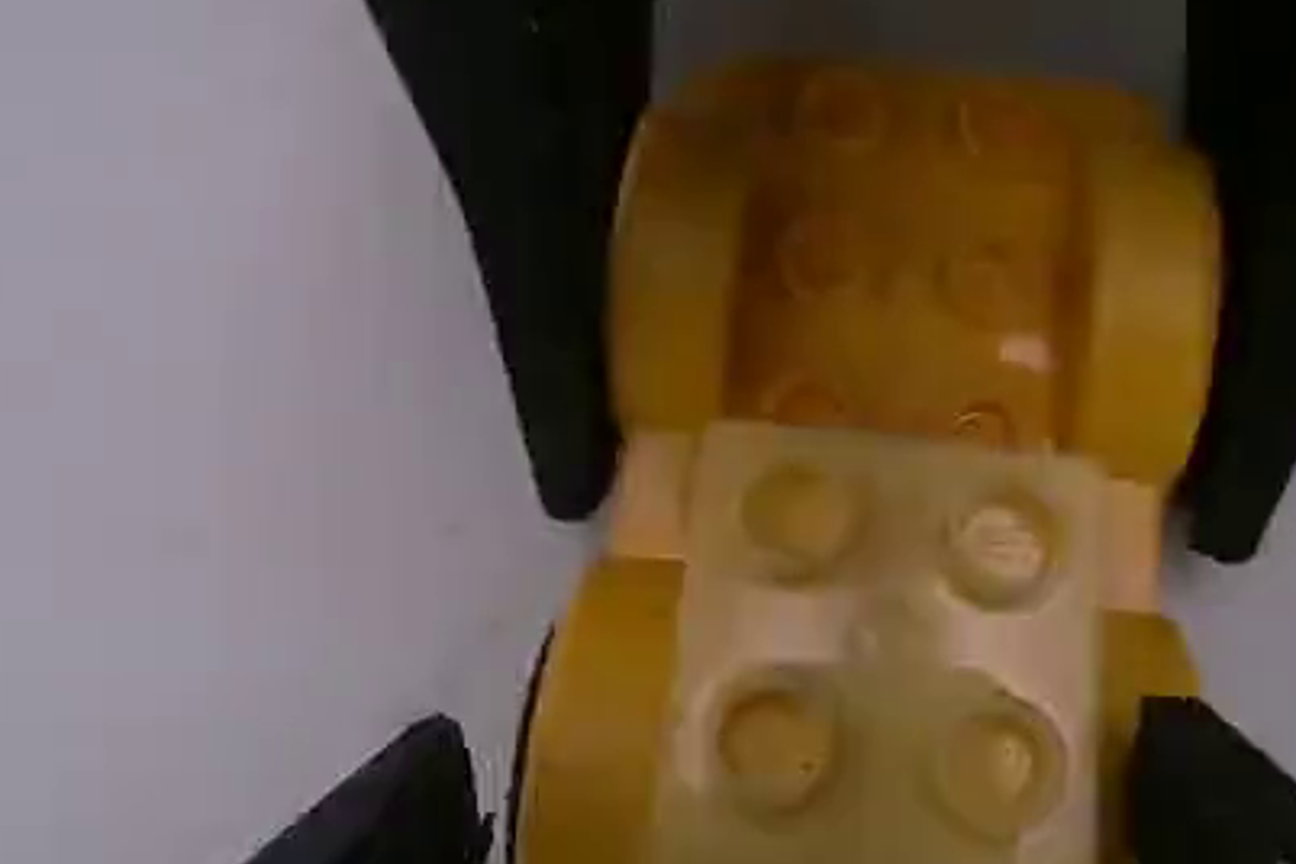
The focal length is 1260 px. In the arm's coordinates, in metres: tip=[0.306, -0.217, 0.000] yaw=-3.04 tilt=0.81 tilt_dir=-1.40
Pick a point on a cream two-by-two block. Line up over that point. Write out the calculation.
Cream two-by-two block: at (872, 830)
Going straight down, the gripper lands at: (807, 778)
Error right in the picture ≈ 0.005 m
Error up in the picture ≈ -0.003 m
Picture right, in the arm's axes = (cos(yaw), sin(yaw)) = (cos(-3.04), sin(-3.04)) = (-0.995, -0.101)
Picture up, in the arm's axes = (-sin(yaw), cos(yaw)) = (0.101, -0.995)
Move = error right * picture right + error up * picture up = 0.005 * (-0.995, -0.101) + (-0.003) * (0.101, -0.995) = (-0.005, 0.002) m
New position = tip + move = (0.306, -0.217) + (-0.005, 0.002) = (0.301, -0.215) m
Length of the move = sqrt((-0.005)^2 + 0.002^2) = 0.005 m
Already lined up (within 0.02 m)? 0.005 < 0.02, so yes
